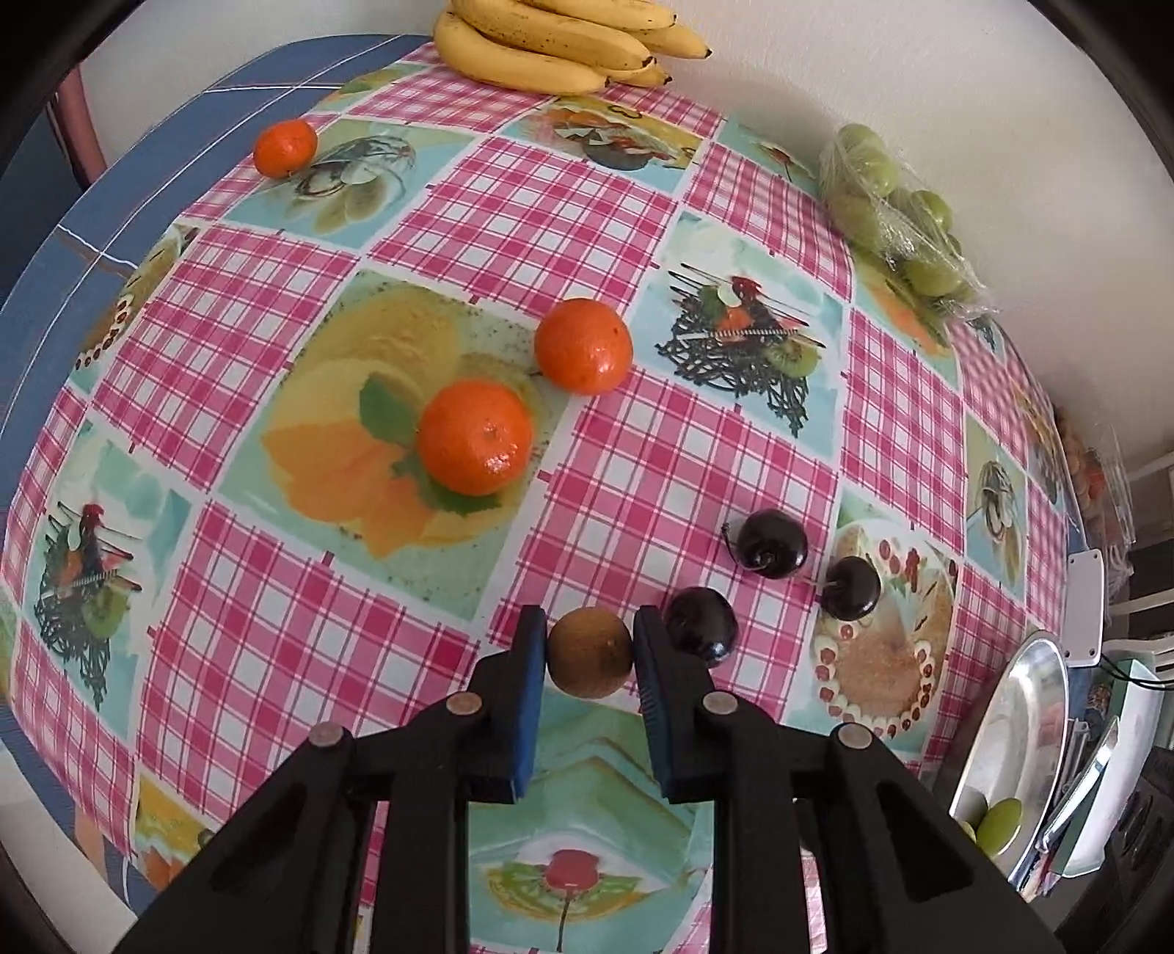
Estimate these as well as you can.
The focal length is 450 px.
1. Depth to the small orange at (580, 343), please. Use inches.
5.8 in
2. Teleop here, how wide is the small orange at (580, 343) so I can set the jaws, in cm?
3.5 cm
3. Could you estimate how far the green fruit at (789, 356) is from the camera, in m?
0.205 m
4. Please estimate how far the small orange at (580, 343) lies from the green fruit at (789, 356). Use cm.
12.2 cm
